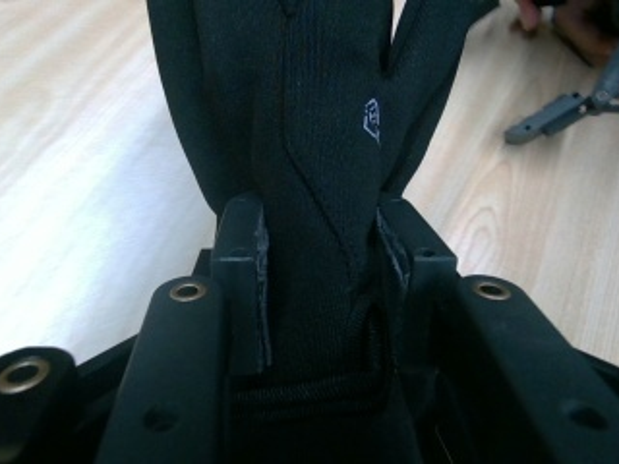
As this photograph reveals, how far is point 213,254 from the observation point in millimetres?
82

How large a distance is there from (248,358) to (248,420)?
0.018 m

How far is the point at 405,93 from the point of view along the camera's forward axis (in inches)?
4.25

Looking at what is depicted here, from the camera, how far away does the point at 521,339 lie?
2.54 inches

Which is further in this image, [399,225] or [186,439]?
[399,225]

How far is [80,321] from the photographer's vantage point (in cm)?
17.4

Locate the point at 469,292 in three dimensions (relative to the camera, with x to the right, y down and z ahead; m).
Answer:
(0.028, 0.011, 0.076)

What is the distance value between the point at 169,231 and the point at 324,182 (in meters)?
0.124

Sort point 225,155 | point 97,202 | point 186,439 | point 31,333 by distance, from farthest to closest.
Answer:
1. point 97,202
2. point 31,333
3. point 225,155
4. point 186,439

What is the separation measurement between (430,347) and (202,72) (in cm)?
8.8

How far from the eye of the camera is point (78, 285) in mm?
180

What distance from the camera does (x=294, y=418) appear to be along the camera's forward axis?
0.310 feet

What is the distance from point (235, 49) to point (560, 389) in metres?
0.093

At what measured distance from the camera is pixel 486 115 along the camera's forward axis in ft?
0.899

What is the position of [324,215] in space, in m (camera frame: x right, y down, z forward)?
(0.003, -0.004, 0.097)

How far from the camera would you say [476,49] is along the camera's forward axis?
0.976 ft

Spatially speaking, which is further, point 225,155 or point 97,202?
point 97,202

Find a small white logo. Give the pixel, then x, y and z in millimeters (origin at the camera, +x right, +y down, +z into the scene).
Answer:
[374, 116], at (15, -27, 100)
